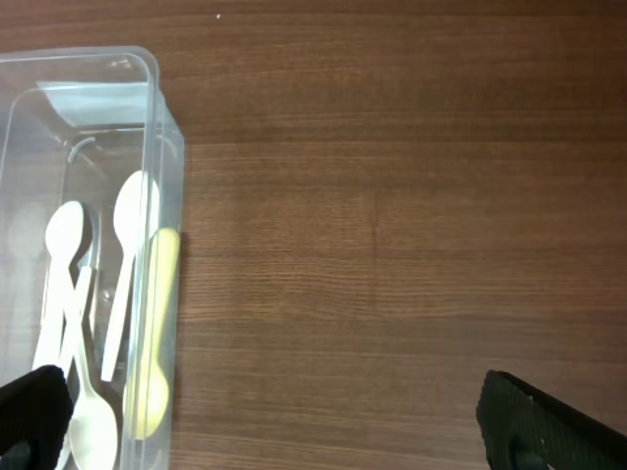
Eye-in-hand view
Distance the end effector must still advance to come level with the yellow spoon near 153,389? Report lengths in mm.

167 millimeters or so.

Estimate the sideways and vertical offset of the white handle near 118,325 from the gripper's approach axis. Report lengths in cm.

You'd move 12.6 centimeters to the left and 13.6 centimeters down.

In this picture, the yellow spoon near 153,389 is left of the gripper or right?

It's left for the yellow spoon near 153,389.

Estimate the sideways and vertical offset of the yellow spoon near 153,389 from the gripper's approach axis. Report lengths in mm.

The alignment correction needed for the yellow spoon near 153,389 in the end effector's frame is 91 millimeters to the left and 166 millimeters down.

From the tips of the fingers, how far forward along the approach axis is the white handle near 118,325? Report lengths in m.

About 0.205 meters along the axis.

